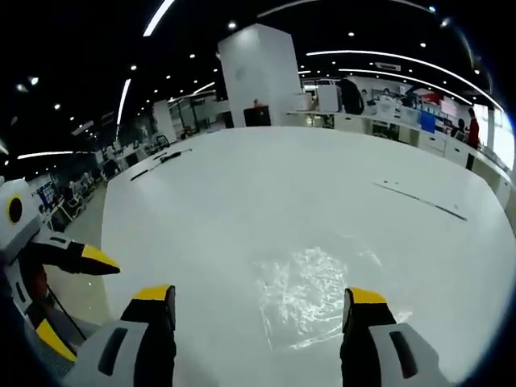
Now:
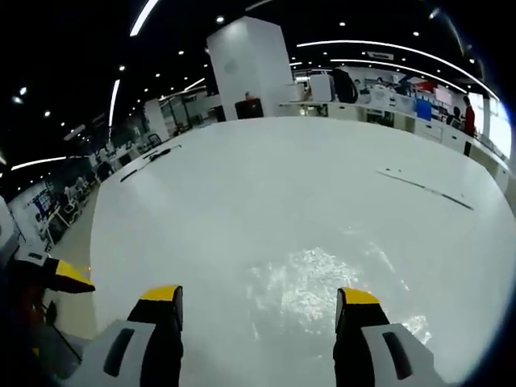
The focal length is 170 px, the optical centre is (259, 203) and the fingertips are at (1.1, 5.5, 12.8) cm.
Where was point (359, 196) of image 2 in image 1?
[357, 205]
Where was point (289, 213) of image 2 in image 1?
[292, 217]
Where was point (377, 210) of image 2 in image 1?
[372, 218]
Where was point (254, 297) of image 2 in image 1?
[259, 291]
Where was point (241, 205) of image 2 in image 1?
[249, 208]
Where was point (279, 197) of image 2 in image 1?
[284, 203]
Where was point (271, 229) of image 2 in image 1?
[276, 231]
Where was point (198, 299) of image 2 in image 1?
[202, 294]
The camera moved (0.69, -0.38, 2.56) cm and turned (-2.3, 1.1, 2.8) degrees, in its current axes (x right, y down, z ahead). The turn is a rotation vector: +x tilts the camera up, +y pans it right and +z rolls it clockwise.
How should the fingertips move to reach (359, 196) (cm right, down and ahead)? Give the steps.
Same point in image 1: (357, 205)
Lens distortion: too large to triangulate
Depth by eye ≈ 26.4 cm
Right of the camera ≈ 17.9 cm
Down from the camera ≈ -1.2 cm
From the fingertips = (right, down, depth) - fingertips = (17.9, -1.2, 26.4) - (1.1, 5.5, 12.8) = (16.8, -6.7, 13.6) cm
Between the fingers? no
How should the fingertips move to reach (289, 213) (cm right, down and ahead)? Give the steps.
Same point in image 1: (292, 217)
Lens distortion: small
With the camera's turn undone = (292, 217) rotated by (2.3, -1.1, -2.8) degrees = (289, 209)
Shift in y = 209 - 213 = -4 px, too small to triangulate
Depth by eye ≈ 26.7 cm
Right of the camera = (x - centre x) * depth / focal length = (289 - 259) * 26.7 / 170 = 4.7 cm
Down from the camera = (y - centre y) * depth / focal length = (213 - 203) * 26.7 / 170 = 1.6 cm
From the fingertips = (right, down, depth) - fingertips = (4.7, 1.6, 26.7) - (1.1, 5.5, 12.8) = (3.6, -3.9, 13.9) cm
Between the fingers? no
